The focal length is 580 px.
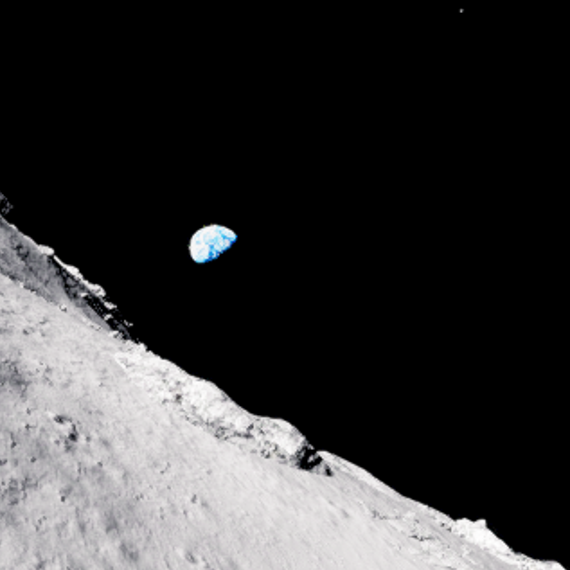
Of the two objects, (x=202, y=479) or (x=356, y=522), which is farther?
(x=356, y=522)

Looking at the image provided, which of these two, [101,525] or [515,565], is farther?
[515,565]

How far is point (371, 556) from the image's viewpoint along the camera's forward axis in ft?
82.5

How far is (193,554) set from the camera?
17.3 metres

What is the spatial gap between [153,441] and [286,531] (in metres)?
7.36

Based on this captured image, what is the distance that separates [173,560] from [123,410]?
1246 cm

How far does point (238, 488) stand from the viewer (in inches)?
1012

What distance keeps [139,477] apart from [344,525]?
39.1ft

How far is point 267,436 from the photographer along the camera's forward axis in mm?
33200

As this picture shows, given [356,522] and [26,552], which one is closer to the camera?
[26,552]

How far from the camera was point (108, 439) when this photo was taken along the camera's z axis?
22.5 meters

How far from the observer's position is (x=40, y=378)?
24459 mm

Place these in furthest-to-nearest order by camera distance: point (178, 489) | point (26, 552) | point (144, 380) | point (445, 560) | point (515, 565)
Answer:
point (515, 565)
point (144, 380)
point (445, 560)
point (178, 489)
point (26, 552)

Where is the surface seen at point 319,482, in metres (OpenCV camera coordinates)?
(2.07, 12.07, 32.78)

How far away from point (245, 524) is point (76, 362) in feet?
48.5

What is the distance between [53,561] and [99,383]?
17929mm

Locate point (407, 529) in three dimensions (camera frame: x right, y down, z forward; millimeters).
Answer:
(6961, 14062, 30449)

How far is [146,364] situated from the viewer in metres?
36.9

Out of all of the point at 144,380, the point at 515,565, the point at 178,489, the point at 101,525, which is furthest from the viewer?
the point at 515,565

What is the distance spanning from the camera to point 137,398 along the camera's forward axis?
3187 cm

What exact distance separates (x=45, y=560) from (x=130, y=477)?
7592mm

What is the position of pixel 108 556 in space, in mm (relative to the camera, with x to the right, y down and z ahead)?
(-4651, 7276, 14409)

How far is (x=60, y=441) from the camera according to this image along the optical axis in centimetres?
1935
